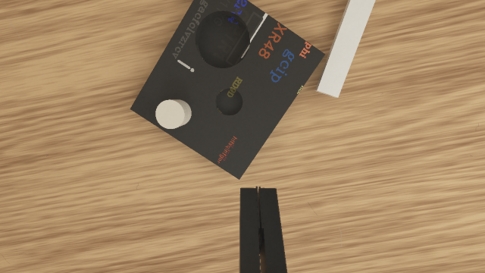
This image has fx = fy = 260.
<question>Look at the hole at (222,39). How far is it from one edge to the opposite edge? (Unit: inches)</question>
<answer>2.0 inches</answer>
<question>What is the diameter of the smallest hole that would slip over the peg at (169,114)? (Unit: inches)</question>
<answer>1.0 inches</answer>
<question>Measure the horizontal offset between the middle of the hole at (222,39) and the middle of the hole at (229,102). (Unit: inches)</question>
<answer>2.2 inches</answer>
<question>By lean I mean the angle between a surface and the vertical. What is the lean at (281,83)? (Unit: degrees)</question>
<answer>90 deg</answer>
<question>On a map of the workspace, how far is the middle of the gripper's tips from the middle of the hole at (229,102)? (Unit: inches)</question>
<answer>2.1 inches</answer>
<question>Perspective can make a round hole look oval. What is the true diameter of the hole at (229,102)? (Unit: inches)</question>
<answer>1.0 inches</answer>
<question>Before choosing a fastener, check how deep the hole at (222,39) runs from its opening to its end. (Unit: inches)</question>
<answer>0.5 inches</answer>
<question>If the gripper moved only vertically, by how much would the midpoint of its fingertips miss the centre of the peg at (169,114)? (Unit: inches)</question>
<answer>3.2 inches</answer>
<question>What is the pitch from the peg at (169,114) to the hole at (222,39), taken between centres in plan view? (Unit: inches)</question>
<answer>3.1 inches</answer>
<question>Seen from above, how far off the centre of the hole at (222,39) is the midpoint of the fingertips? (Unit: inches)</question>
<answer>4.3 inches</answer>
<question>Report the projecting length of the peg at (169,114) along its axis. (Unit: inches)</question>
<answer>1.0 inches</answer>
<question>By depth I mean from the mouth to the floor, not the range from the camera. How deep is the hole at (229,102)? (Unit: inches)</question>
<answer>0.3 inches</answer>
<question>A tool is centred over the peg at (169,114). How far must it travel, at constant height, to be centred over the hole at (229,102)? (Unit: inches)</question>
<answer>2.0 inches</answer>
